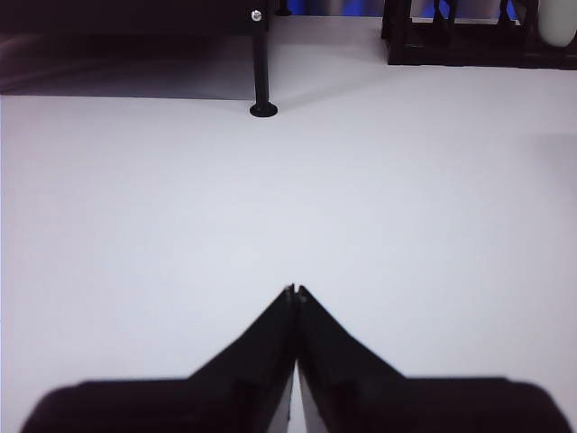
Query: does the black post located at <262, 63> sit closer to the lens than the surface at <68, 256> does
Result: no
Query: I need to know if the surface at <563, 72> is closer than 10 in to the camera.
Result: no
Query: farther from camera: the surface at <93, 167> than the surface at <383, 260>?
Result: yes
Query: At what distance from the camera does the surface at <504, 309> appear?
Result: 9.6 in
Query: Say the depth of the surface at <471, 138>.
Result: 15.4 in
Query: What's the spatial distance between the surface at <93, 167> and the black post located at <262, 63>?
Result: 7.1 in
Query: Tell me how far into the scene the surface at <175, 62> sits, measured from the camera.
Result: 21.1 in
